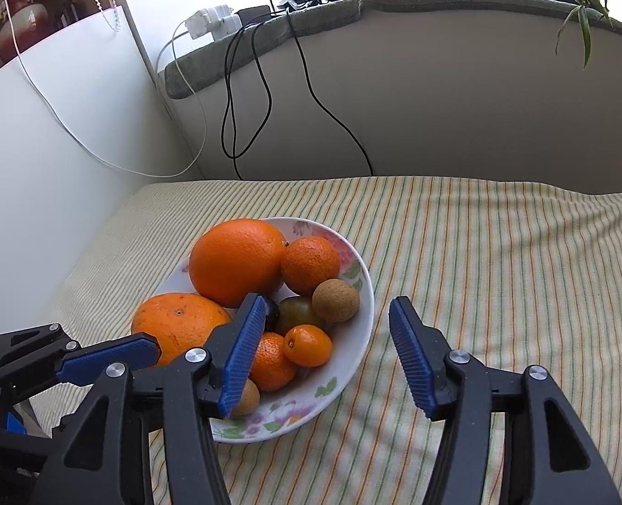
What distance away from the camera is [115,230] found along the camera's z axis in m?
0.41

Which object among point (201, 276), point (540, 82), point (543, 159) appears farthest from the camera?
point (543, 159)

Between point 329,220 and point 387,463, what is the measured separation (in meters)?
0.21

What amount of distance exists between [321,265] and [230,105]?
403 millimetres

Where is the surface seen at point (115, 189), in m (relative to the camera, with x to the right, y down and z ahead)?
(-0.393, -0.118, 0.458)

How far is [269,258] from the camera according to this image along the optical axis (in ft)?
0.61

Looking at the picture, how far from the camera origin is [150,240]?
1.154 ft

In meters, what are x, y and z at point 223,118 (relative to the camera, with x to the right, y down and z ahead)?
(-0.168, -0.247, 0.471)

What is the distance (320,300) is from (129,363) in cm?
11.2

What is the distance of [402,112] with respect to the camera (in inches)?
13.75

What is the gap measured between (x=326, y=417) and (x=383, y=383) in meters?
0.04

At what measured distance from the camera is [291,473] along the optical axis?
13.1cm

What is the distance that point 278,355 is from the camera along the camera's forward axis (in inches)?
6.06

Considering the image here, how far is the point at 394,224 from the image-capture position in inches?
9.57

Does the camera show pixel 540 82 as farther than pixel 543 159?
No

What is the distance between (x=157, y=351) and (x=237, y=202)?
24.8cm

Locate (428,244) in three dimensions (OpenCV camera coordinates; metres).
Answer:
(0.096, -0.005, 0.217)

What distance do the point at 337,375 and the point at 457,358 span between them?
81 millimetres

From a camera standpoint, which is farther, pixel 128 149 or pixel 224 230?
pixel 128 149

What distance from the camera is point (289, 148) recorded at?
46.9 centimetres

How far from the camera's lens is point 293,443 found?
14.3 cm

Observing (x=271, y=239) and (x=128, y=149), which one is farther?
(x=128, y=149)

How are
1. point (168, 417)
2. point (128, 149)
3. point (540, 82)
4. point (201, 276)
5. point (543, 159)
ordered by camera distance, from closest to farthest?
1. point (168, 417)
2. point (201, 276)
3. point (540, 82)
4. point (543, 159)
5. point (128, 149)
